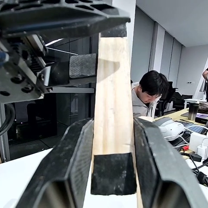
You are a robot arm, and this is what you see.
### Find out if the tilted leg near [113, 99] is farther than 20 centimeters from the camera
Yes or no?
No.

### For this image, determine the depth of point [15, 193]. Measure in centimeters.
Close to 33.3 centimeters.

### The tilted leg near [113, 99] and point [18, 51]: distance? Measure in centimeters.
roughly 7.4 centimeters

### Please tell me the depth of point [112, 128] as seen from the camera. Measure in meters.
0.089 meters from the camera.

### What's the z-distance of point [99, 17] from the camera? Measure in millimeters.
Roughly 76 millimeters from the viewpoint.

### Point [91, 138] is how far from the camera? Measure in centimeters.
Depth: 8.4 centimeters.

